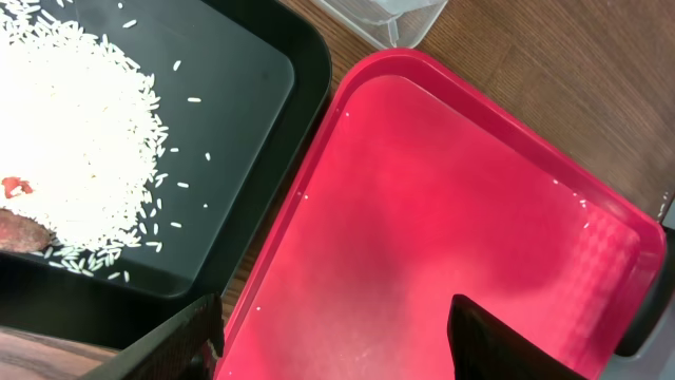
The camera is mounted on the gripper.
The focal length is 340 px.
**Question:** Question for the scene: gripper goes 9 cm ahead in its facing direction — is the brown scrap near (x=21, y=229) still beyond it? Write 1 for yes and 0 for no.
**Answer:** 0

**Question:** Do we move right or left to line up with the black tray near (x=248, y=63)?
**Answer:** Compared with the jaws, the black tray near (x=248, y=63) is off to the left.

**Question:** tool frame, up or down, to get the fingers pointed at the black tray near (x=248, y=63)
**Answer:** To aim directly at the black tray near (x=248, y=63), the end effector must shift, in its own frame, up.

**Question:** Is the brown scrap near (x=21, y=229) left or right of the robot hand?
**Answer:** Compared with the jaws, the brown scrap near (x=21, y=229) is off to the left.

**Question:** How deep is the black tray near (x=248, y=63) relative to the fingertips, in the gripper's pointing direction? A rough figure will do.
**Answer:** The black tray near (x=248, y=63) lies ahead of the gripper tips, along the gripper axis, by 0.13 m.

